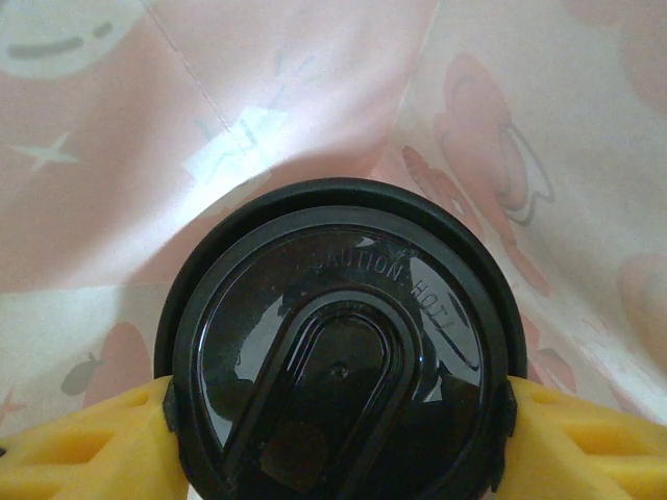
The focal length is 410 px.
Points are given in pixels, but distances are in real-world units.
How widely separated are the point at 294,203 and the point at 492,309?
2.01 inches

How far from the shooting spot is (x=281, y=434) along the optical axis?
0.280 ft

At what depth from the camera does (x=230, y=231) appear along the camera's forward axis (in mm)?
95

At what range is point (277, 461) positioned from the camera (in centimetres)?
8.4

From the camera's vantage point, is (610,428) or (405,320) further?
(405,320)

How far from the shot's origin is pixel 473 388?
0.088 meters

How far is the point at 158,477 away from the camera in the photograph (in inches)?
2.76

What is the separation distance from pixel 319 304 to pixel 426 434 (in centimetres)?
3.6

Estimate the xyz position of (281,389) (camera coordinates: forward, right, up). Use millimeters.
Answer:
(86, -11, -29)

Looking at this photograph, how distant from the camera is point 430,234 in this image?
9.4cm

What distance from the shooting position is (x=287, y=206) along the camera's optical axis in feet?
0.317

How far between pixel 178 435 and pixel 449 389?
5.7cm

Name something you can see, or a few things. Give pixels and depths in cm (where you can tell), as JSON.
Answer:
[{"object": "coffee", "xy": [339, 349], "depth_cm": 9.0}, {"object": "bag", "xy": [500, 125]}]

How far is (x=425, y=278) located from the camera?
0.304 feet

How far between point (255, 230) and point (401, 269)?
0.034 meters

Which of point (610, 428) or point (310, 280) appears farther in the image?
point (310, 280)

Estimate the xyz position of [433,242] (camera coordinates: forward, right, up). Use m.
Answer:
(0.093, 0.022, 0.002)
